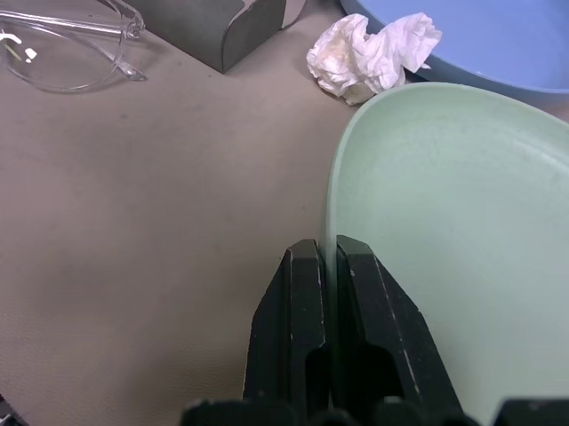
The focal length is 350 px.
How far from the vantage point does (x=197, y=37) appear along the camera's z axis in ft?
0.50

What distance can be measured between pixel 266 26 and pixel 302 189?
0.09 metres

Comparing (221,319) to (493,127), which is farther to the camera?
(493,127)

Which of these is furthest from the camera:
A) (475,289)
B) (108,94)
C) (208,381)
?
(108,94)

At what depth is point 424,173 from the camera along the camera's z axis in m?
0.14

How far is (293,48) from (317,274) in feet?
0.51

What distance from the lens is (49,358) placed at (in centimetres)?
9.7

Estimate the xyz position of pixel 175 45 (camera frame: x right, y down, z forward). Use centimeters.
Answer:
(-5.1, -8.2, 16.7)

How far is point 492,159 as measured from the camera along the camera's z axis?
15.5 cm

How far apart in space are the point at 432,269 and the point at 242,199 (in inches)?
2.93

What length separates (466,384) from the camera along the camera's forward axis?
0.10 m

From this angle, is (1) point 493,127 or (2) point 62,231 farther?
(1) point 493,127

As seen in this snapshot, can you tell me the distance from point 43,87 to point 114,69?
0.098 ft

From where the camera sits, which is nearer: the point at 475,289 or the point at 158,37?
the point at 475,289

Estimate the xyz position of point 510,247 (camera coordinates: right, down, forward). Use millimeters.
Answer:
(92, 13, 138)

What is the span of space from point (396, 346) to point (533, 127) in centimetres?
14.6

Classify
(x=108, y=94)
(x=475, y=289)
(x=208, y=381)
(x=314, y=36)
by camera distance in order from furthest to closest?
(x=314, y=36) → (x=108, y=94) → (x=475, y=289) → (x=208, y=381)

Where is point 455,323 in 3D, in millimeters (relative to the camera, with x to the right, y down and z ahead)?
(57, 36, 113)

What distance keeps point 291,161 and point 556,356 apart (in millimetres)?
119

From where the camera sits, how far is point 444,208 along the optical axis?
0.457 ft

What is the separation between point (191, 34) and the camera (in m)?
0.15

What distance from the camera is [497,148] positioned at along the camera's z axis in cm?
15.6

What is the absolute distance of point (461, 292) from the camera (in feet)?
0.39
